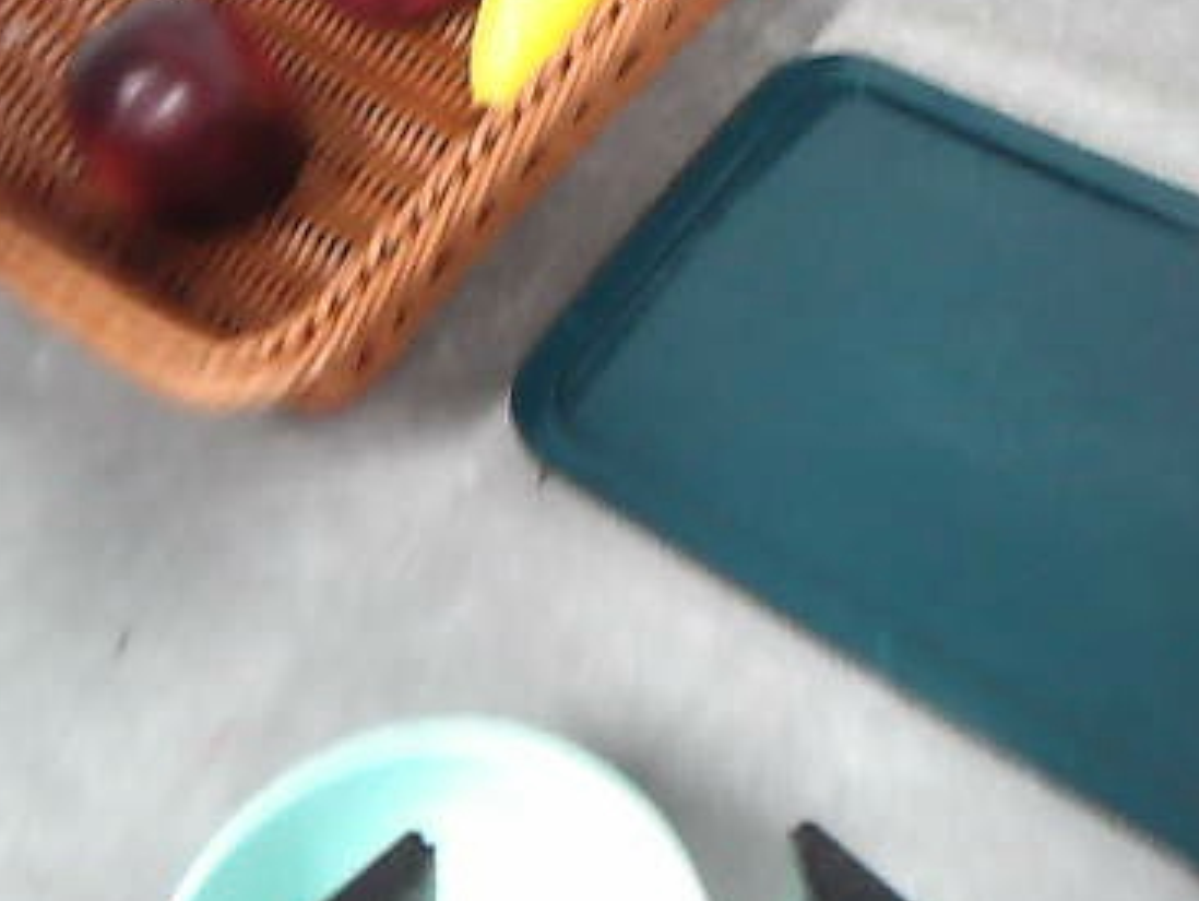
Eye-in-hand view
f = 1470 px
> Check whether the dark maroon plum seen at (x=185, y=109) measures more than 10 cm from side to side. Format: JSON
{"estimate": false}
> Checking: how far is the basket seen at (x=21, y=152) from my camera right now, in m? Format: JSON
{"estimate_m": 0.464}
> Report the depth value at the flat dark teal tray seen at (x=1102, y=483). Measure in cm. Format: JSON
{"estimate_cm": 37.0}
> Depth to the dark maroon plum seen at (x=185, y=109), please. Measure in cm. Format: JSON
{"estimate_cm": 40.9}
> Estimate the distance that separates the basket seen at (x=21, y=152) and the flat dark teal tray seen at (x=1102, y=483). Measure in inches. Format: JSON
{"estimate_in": 13.3}
